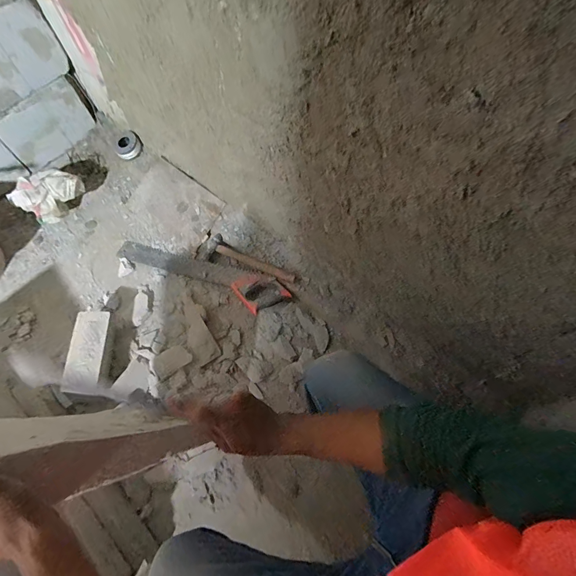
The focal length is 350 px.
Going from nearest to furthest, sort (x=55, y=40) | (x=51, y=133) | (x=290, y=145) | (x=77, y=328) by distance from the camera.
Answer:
(x=290, y=145), (x=77, y=328), (x=55, y=40), (x=51, y=133)

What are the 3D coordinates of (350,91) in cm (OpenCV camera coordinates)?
(8.4, -26.3, 46.6)

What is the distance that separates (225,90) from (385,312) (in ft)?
1.958

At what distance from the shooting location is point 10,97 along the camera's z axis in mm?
1021

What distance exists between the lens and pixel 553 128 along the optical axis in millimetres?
339

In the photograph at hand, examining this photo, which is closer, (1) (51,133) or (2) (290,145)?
(2) (290,145)

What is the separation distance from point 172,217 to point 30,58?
584mm

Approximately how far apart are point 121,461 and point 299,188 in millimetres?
580

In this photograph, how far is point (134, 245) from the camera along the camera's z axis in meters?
1.099

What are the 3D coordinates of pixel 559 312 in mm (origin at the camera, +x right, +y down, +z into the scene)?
(397, 36, 510)

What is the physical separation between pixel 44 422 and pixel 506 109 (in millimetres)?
683

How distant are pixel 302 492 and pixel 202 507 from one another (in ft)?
0.744

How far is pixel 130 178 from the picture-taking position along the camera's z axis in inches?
47.10

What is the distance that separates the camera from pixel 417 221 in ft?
1.844

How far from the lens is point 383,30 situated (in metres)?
0.381

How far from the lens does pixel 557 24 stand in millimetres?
284

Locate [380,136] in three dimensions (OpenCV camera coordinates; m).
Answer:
(0.129, -0.212, 0.488)

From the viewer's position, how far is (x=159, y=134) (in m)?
1.040

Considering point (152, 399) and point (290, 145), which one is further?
point (152, 399)

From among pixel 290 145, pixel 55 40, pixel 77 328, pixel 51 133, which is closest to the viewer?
pixel 290 145

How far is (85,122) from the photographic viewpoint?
48.07 inches

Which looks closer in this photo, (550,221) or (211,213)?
(550,221)

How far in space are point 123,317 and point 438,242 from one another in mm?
834
